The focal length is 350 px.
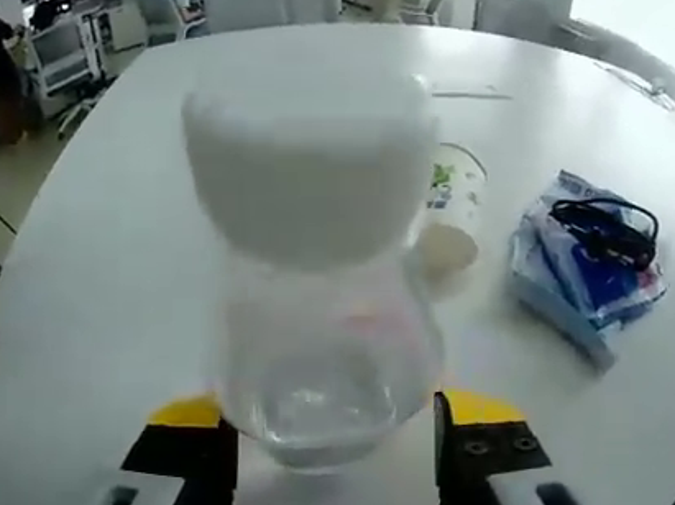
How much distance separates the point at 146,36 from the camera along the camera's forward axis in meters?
1.994

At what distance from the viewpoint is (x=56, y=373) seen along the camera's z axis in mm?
172

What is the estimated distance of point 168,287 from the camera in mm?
229

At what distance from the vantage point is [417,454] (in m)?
0.158

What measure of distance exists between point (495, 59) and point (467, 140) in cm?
53.3

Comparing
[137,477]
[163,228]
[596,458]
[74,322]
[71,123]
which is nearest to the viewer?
[137,477]

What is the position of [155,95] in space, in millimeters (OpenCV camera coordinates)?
(-313, -267, 489)

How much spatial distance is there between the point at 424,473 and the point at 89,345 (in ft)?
0.749

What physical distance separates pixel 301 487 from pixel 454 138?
387mm

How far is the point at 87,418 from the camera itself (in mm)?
155

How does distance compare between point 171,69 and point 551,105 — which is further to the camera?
point 171,69

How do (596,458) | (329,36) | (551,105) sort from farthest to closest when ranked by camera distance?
(329,36) → (551,105) → (596,458)

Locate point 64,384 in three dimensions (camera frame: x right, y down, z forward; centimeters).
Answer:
(-18.5, 9.1, 16.8)

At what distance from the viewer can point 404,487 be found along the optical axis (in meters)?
0.145

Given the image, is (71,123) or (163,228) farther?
(71,123)

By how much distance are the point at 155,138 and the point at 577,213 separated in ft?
1.589

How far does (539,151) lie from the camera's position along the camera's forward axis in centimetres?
38.2

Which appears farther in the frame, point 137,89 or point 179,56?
point 179,56

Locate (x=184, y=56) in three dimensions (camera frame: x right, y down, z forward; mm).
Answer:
(-361, -461, 663)

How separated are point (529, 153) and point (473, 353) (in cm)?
30.3

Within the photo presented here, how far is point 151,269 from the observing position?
23.9cm

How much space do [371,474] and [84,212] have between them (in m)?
0.345

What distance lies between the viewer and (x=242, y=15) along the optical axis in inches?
34.09
